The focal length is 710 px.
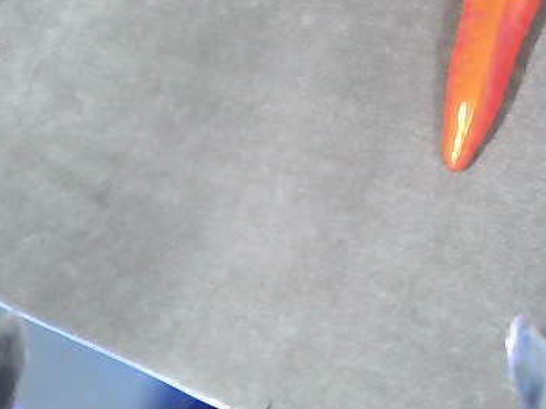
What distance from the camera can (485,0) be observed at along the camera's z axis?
0.345m

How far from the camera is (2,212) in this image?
1.459ft

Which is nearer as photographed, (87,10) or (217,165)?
(217,165)

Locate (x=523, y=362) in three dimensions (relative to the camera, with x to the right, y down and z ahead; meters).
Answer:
(0.046, 0.029, 0.129)

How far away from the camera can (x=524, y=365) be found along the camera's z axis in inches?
5.06

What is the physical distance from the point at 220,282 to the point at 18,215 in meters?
0.147

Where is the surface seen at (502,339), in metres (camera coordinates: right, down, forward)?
(0.104, 0.061, 0.323)

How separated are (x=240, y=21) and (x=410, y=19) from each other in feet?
0.335

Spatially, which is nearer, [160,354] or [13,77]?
[160,354]

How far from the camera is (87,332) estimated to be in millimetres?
398

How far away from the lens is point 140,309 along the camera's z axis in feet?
1.284

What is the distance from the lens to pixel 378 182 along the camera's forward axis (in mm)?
367

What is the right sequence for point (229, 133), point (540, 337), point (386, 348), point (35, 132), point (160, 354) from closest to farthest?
point (540, 337)
point (386, 348)
point (160, 354)
point (229, 133)
point (35, 132)

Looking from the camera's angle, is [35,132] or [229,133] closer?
[229,133]

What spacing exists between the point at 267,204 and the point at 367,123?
7.0 cm

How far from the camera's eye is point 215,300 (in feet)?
1.240

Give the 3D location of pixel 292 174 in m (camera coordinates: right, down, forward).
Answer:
(0.011, -0.016, 0.384)

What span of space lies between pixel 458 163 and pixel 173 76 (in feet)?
0.600

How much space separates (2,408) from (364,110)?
0.956 feet

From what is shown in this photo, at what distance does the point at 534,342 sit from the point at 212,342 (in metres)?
0.263

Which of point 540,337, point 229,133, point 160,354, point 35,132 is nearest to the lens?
point 540,337

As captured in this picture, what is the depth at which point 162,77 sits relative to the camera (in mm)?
434

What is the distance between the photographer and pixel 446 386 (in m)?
0.325
